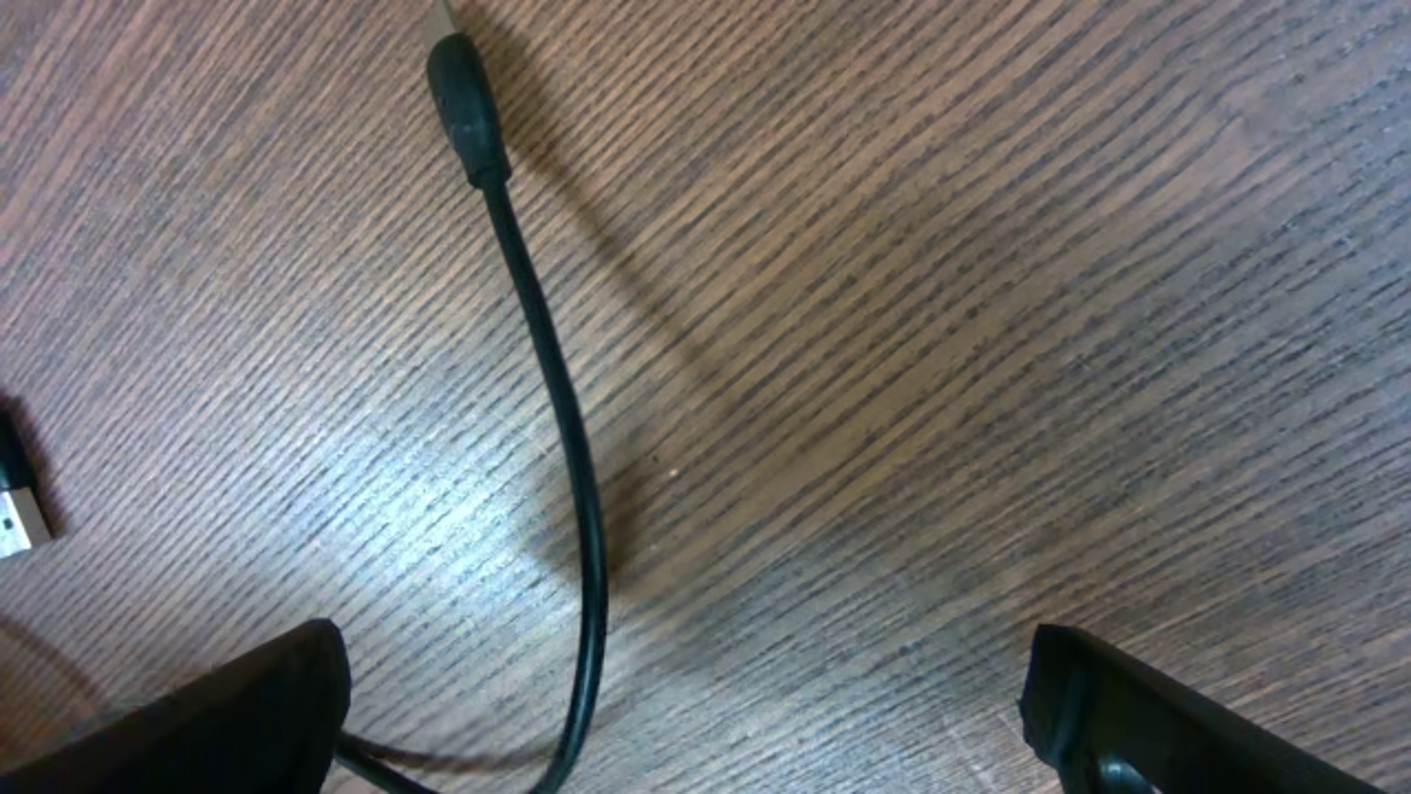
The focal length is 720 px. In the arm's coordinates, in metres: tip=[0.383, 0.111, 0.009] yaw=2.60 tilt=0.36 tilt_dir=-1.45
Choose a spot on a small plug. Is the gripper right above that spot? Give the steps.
Small plug: pixel (457, 78)
Where the gripper would land: (725, 598)
Error right in the image ≈ -0.037 m
Error up in the image ≈ 0.078 m
Image right, in the arm's axes = (cos(yaw), sin(yaw)) = (cos(2.60), sin(2.60)) = (-0.857, 0.516)
Image up, in the arm's axes = (-sin(yaw), cos(yaw)) = (-0.516, -0.857)
Move = error right · image right + error up · image up = -0.037 · (-0.857, 0.516) + 0.078 · (-0.516, -0.857) = (-0.009, -0.086) m
New position = tip + move = (0.383, 0.111) + (-0.009, -0.086) = (0.374, 0.025) m
Length of the move = √((-0.009)² + (-0.086)²) = 0.086 m
Lined up (within 0.02 m)? 0.086 ≥ 0.02, so no
